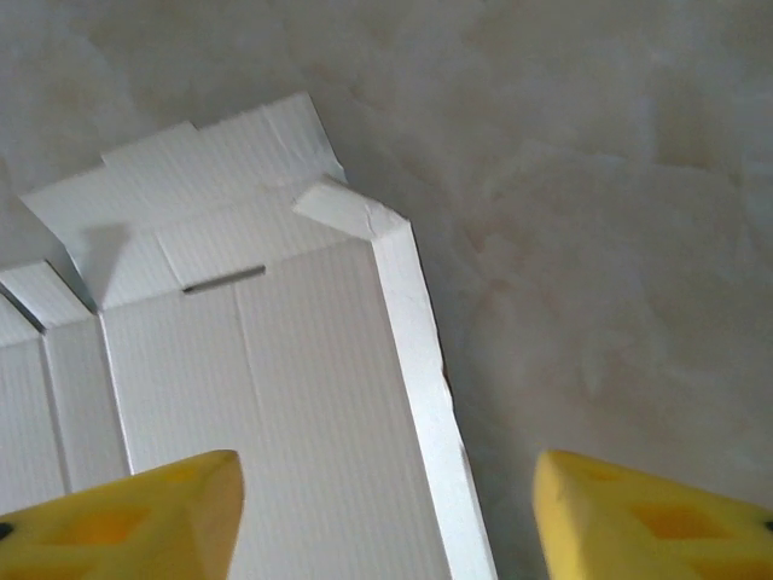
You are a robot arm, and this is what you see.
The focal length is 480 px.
sideways offset the box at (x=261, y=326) vs gripper Answer: left by 5.3 centimeters
The box: still ahead of the fingertips after they advance 20 centimeters in the direction they face? Write 1 for yes and 0 for no. Answer: 0
